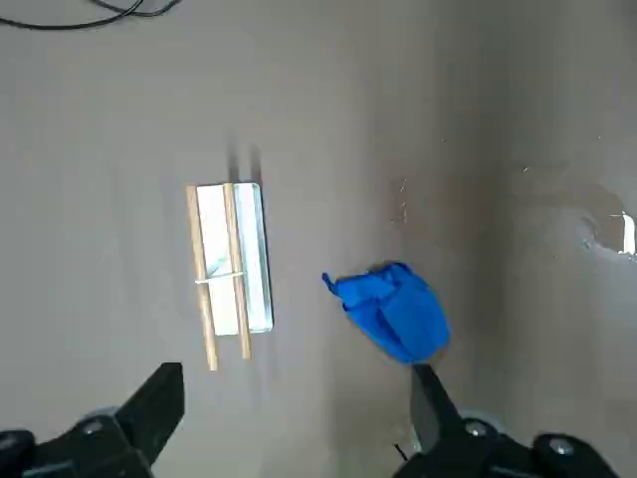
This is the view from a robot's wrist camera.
What's the camera's distance to pixel (x=239, y=149)?
A. 162.9 cm
B. 98.4 cm
C. 35.9 cm
D. 59.4 cm
D. 59.4 cm
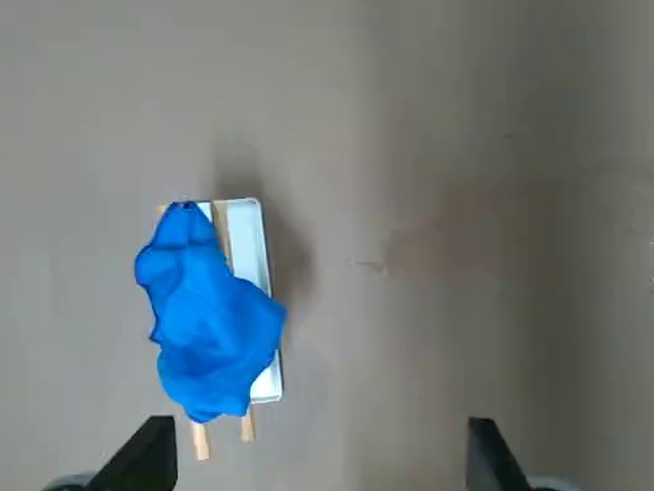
What's the camera's distance to pixel (x=418, y=20)?
A. 56.3 cm
B. 80.3 cm
A. 56.3 cm
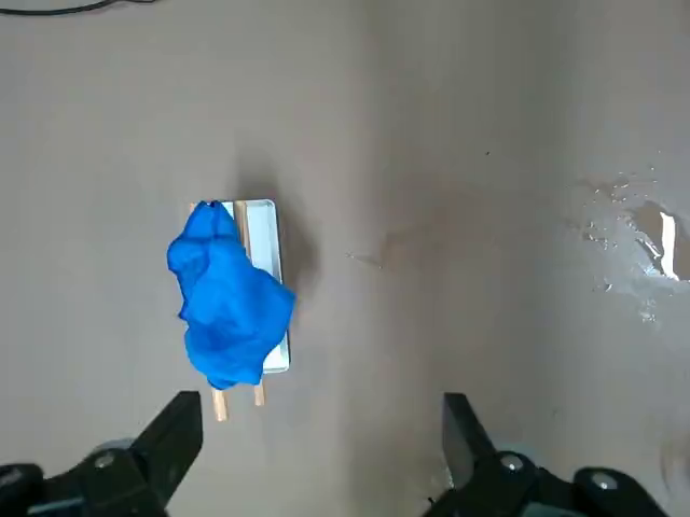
What's the camera's distance to pixel (x=522, y=450)?
A. 17.7 cm
B. 33.5 cm
C. 63.2 cm
C. 63.2 cm
